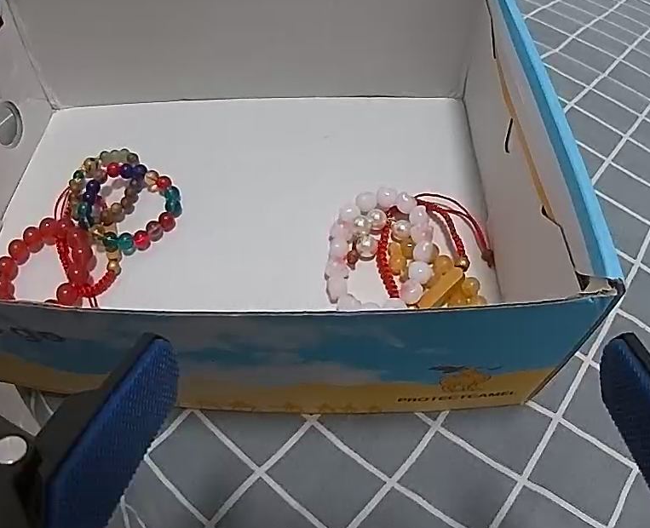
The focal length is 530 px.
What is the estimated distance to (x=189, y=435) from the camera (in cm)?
24.3

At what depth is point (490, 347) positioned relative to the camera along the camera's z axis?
0.173 metres

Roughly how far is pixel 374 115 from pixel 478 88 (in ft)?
0.257

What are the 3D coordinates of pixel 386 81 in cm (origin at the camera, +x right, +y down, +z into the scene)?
(4.1, -12.7, 34.8)

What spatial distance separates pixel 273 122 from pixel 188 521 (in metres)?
0.256

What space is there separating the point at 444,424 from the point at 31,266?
0.259 m

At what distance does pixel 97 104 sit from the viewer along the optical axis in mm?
372

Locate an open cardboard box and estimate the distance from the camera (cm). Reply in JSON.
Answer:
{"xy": [245, 365], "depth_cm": 18.8}

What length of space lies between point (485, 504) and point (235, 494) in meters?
0.112

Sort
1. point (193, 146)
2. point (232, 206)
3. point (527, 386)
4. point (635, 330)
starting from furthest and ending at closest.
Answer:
point (193, 146) → point (232, 206) → point (635, 330) → point (527, 386)

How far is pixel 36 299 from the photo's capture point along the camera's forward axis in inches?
11.18

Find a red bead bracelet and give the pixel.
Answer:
(49, 259)

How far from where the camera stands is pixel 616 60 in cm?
39.7

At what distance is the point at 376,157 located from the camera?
0.329 metres

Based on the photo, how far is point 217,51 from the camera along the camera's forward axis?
1.089 feet

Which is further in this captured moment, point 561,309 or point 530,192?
point 530,192

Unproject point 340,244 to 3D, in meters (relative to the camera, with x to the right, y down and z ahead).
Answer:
(0.008, -0.010, 0.284)

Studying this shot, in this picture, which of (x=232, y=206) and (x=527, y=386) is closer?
(x=527, y=386)

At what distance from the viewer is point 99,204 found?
0.306 metres
